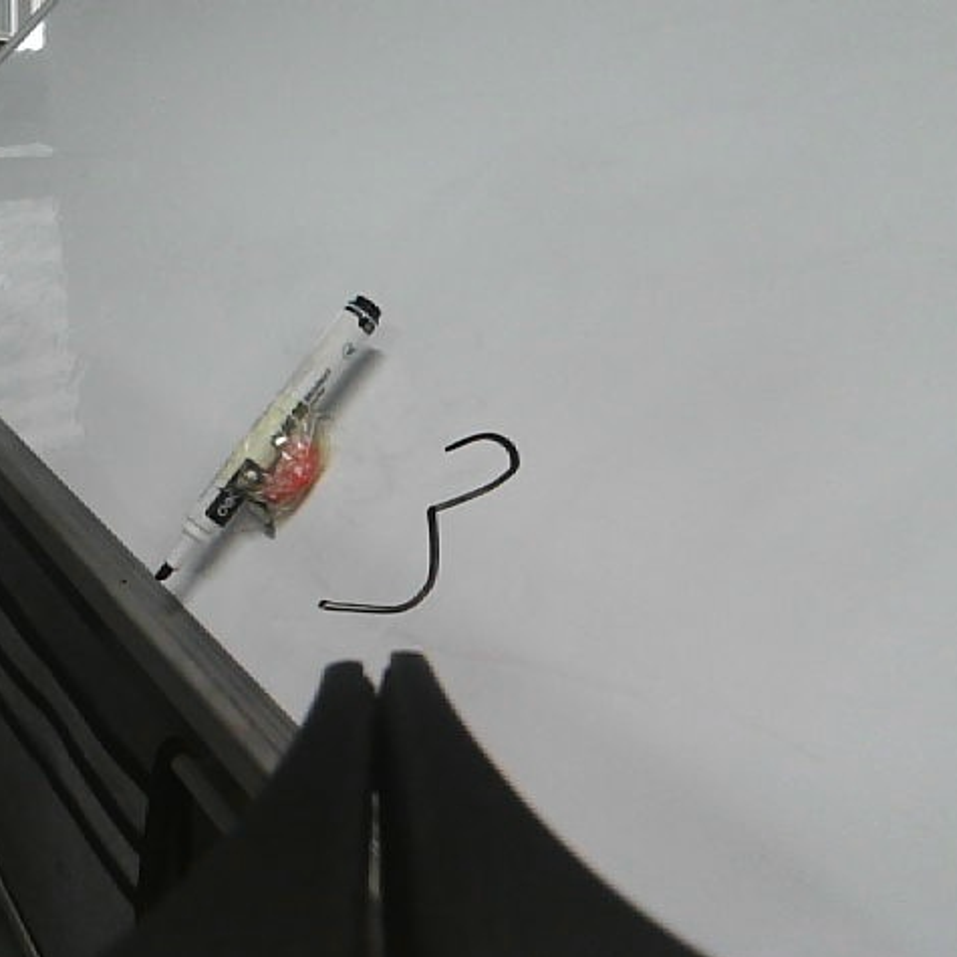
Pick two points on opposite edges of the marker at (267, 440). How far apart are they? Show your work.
Actual span: about 13.9 cm
Edges: (161, 579), (373, 302)
Span in the image = sqrt((373 - 161)^2 + (579 - 302)^2) = 349 px
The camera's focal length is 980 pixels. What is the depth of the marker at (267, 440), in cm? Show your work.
Distance = focal length * actual span / span in the image = 980 * 13.9 / 349 = 39.0 cm
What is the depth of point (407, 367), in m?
0.41
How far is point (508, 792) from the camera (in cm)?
8.3
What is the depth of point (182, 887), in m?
0.07
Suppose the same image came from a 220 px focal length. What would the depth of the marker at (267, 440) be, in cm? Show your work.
Distance = focal length * actual span / span in the image = 220 * 13.9 / 349 = 8.8 cm
